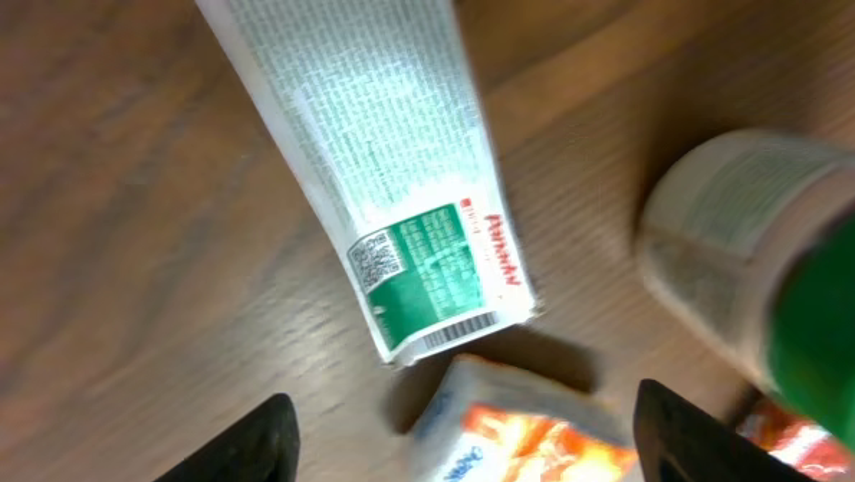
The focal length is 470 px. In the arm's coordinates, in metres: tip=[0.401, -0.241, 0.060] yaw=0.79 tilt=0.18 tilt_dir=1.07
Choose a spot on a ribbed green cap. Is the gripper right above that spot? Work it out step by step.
Ribbed green cap: pixel (844, 340)
Going straight down, the gripper lands at: (421, 289)
Offset right in the image ~ 0.081 m
Offset up in the image ~ 0.016 m, ignoring height (the point only appears below the landing spot because of the viewpoint)
Image right, in the arm's axes = (cos(yaw), sin(yaw)) = (cos(0.79), sin(0.79)) = (0.704, 0.710)
Image up, in the arm's axes = (-sin(yaw), cos(yaw)) = (-0.710, 0.704)
Move = offset right * image right + offset up * image up = 0.081 * (0.704, 0.710) + 0.016 * (-0.710, 0.704) = (0.046, 0.069) m
New position = tip + move = (0.401, -0.241) + (0.046, 0.069) = (0.447, -0.172) m
Length of the move = sqrt(0.046**2 + 0.069**2) = 0.083 m
Lined up (within 0.02 m)? 0.083 >= 0.02, so no
